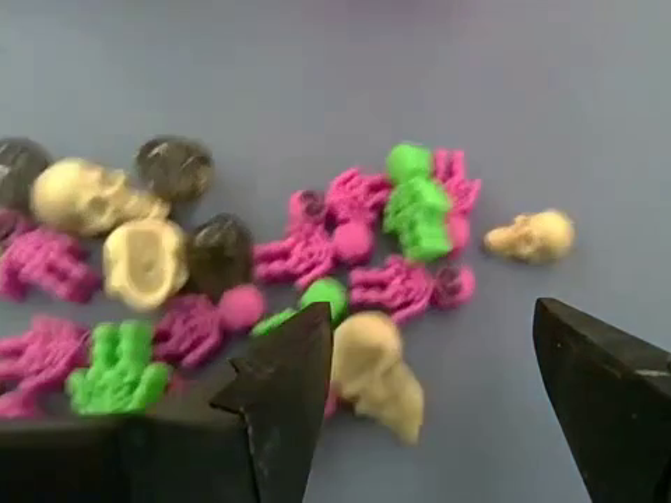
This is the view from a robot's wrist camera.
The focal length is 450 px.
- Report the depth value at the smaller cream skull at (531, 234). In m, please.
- Around 0.133 metres.
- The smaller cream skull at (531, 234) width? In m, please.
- Around 0.015 metres.
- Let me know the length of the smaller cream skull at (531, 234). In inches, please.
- Around 1.0 inches.
